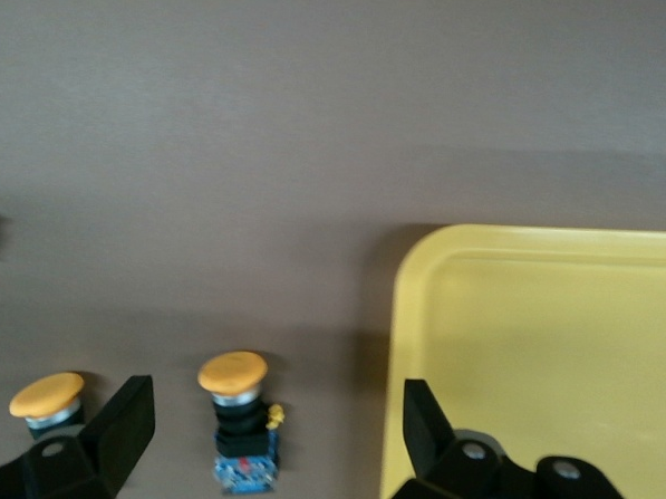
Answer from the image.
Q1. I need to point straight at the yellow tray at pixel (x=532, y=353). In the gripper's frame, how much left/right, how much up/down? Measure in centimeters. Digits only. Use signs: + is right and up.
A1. 14.6, -2.5

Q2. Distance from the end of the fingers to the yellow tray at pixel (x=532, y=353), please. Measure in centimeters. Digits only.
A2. 17.6

